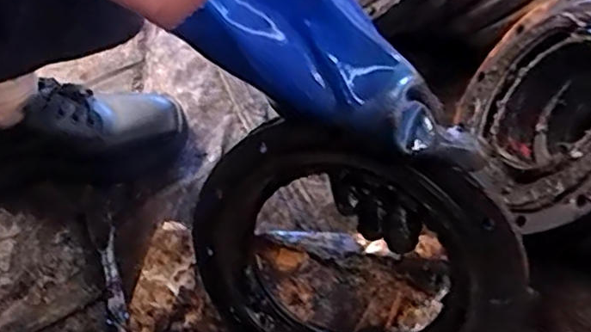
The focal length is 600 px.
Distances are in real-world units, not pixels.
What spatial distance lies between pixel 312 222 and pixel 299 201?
1.13 inches

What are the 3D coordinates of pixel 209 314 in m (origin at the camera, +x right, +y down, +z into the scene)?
(-0.078, 0.134, 0.531)

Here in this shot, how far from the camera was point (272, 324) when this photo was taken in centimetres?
50.3

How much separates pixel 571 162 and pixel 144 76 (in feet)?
1.53

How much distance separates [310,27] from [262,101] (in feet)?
1.20

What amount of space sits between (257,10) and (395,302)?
0.31m

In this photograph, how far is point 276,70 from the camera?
367mm

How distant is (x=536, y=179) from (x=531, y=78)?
12.9 centimetres

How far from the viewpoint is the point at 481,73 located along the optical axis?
66.8 centimetres

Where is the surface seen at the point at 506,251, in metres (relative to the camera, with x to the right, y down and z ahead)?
(0.133, 0.056, 0.408)

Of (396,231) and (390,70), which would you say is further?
(396,231)

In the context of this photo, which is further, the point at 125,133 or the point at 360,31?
the point at 125,133

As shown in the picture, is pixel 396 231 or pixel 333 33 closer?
pixel 333 33

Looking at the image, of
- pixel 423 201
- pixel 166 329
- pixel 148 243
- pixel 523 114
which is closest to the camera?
pixel 423 201

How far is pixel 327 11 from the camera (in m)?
0.35

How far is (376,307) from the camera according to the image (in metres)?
0.54

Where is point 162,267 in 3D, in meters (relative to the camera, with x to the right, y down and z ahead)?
(-0.128, 0.098, 0.560)

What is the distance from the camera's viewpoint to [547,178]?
0.54m

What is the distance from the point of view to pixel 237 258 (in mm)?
486

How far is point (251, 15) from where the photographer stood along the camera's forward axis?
1.130 feet

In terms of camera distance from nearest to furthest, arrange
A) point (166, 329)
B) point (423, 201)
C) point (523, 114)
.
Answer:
point (423, 201), point (166, 329), point (523, 114)

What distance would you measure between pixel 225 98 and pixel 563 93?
344 mm

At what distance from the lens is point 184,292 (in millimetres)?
544
